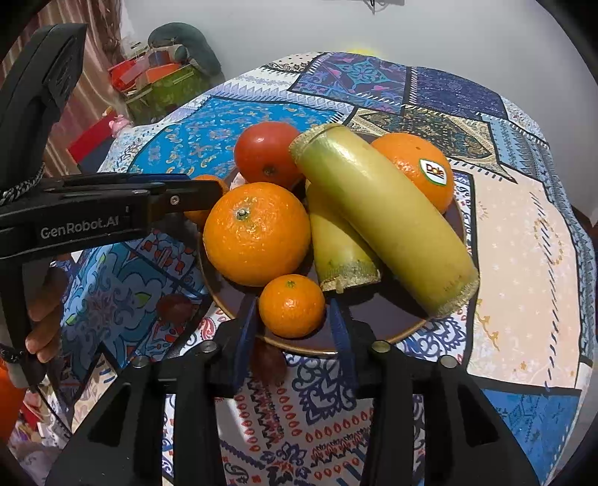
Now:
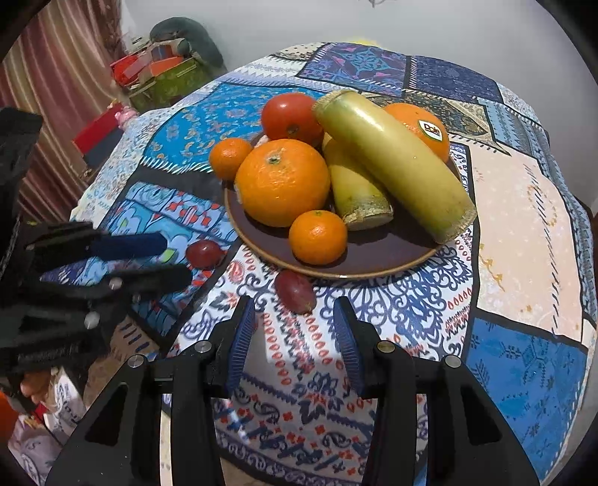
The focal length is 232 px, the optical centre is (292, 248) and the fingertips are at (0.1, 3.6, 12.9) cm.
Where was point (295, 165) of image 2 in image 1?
[266, 222]
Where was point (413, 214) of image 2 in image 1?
[404, 284]
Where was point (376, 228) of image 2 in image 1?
[360, 289]
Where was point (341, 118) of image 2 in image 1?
[322, 164]
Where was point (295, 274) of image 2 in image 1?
[266, 345]
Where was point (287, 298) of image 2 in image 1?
[258, 366]
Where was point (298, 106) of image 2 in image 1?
[277, 141]
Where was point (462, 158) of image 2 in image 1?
[465, 191]
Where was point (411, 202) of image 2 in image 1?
[402, 273]
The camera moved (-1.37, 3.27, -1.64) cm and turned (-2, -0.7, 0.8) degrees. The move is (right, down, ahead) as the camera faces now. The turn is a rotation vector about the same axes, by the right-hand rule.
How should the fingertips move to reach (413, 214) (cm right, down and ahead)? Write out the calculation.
Match in image 1: (404, 284)
Lens distortion: too large to triangulate
Depth ≈ 11.8 cm
Right of the camera ≈ 6.9 cm
Down from the camera ≈ -1.9 cm
From the fingertips = (right, down, depth) - fingertips = (6.9, -1.9, 11.8) - (0.1, 3.6, 12.9) = (6.8, -5.5, -1.1) cm
If I closed now, would that point be between the fingertips? no
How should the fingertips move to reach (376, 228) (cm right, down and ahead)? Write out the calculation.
Match in image 1: (360, 289)
Lens distortion: small
Without the rotation = (360, 289) rotated by (2, 0.7, -0.8) degrees = (363, 280)
Shift in y = 280 - 228 = 52 px
Pixels from centre = 280 - 248 = 32 px
Depth = (focal length × move down - pixels from centre × move ahead) / shift = (232 × 3.27 - 32 × (-1.64)) / 52 = (758.64 - (-52.48)) / 52 = 811.12 / 52 = 15.6 cm
Right of the camera ≈ 5.9 cm
Down from the camera ≈ -1.3 cm
From the fingertips = (right, down, depth) - fingertips = (5.9, -1.3, 15.6) - (0.1, 3.6, 12.9) = (5.8, -4.9, 2.7) cm
If I closed now, would that point be between the fingertips? no
